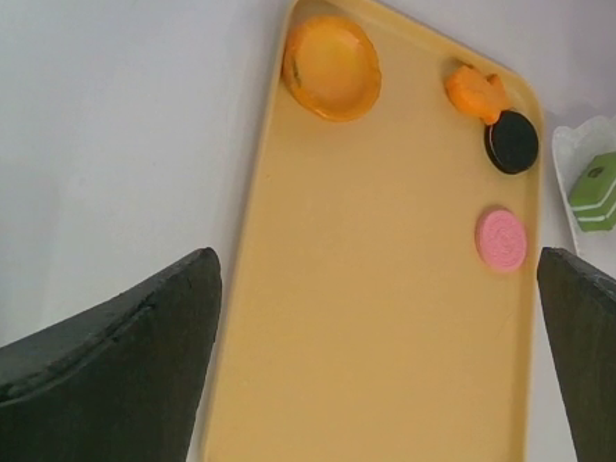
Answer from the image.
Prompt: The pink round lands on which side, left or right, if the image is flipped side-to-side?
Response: Left.

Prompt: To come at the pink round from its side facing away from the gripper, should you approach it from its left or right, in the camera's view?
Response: Right.

